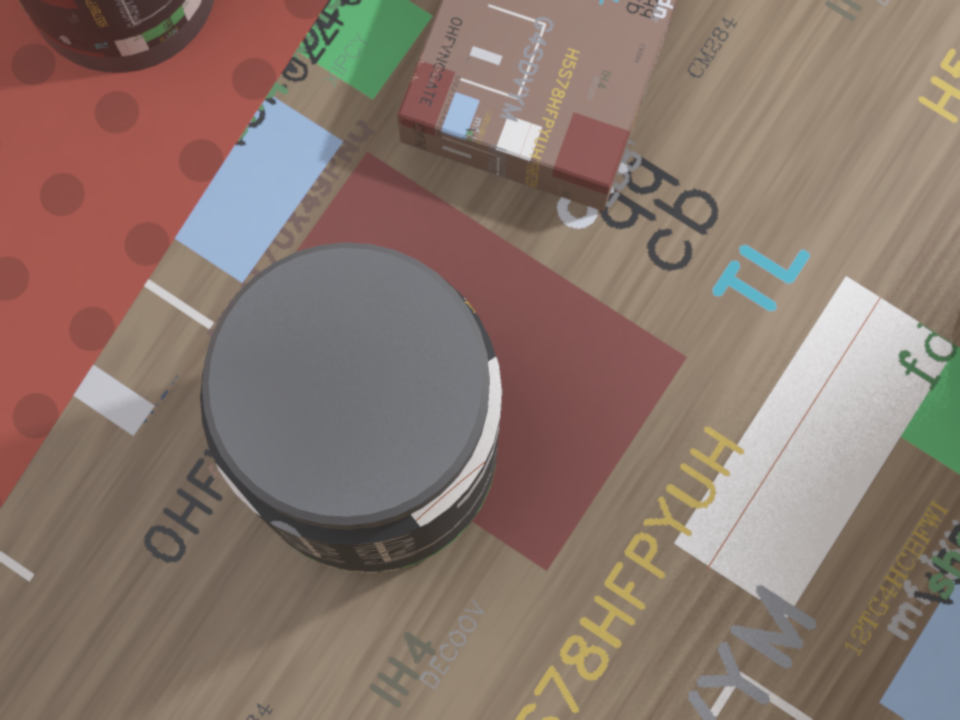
Tell me if the jar located at (354, 405) is farther away than pixel (132, 79). Reply YES or NO.
Answer:
NO
Pixel (340, 233) — depth? Round it.
Answer:
23 inches or so.
Let me know the depth of pixel (77, 234). Round it.
Answer:
I'd say 23 inches.
Find the distance between pixel (619, 117) and the camera. Round it.
Answer:
Roughly 23 inches from the viewpoint.
how far apart the jar located at (354, 405) and pixel (340, 233)
Round it.
Answer:
Around 6 inches, point to point.
Say the depth of pixel (336, 718). Round it.
Answer:
Around 22 inches.
What's the range from the camera to pixel (298, 233)? Round it.
Answer:
Roughly 23 inches.
